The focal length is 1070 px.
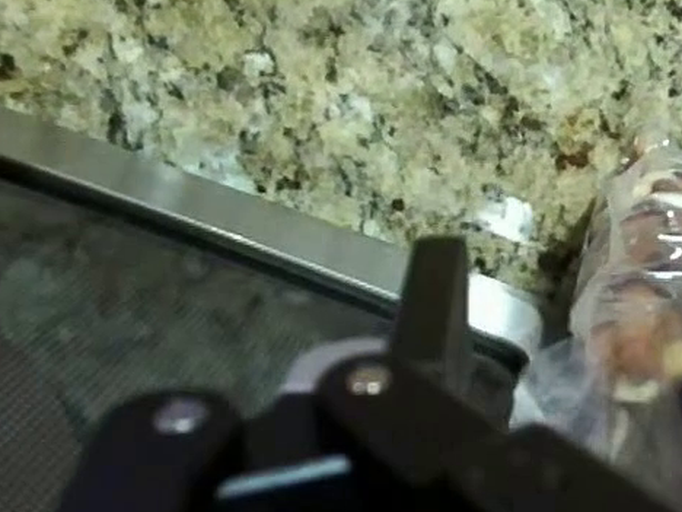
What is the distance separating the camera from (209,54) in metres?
0.388

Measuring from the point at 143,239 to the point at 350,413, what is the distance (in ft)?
0.948

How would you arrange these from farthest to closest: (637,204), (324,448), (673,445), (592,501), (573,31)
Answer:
(573,31) → (637,204) → (673,445) → (324,448) → (592,501)

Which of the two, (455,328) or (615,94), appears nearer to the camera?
(455,328)

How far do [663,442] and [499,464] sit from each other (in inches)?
6.33

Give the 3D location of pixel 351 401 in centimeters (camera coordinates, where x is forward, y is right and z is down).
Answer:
(11.5, 0.1, 1.5)

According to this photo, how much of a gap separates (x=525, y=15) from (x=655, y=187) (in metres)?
0.080

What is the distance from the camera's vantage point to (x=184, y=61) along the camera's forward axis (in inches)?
15.36

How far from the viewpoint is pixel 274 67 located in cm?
38.5

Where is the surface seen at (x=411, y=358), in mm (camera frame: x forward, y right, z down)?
(126, 8, 12)

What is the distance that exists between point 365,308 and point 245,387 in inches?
1.89

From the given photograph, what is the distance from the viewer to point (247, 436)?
0.387ft

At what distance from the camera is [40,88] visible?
0.402m

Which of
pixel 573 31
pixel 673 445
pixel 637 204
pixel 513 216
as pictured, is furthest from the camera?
pixel 513 216

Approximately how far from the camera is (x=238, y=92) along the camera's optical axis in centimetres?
39.0

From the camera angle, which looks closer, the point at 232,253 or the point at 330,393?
the point at 330,393

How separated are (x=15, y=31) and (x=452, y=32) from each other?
0.497ft

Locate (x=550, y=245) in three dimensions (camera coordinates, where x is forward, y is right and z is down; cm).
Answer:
(38.7, 7.6, -0.3)

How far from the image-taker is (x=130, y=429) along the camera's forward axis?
0.113 m

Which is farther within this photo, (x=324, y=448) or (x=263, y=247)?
(x=263, y=247)

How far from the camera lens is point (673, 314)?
0.255 meters

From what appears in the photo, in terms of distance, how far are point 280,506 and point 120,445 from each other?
0.057ft

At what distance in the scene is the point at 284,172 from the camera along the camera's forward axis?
1.299ft
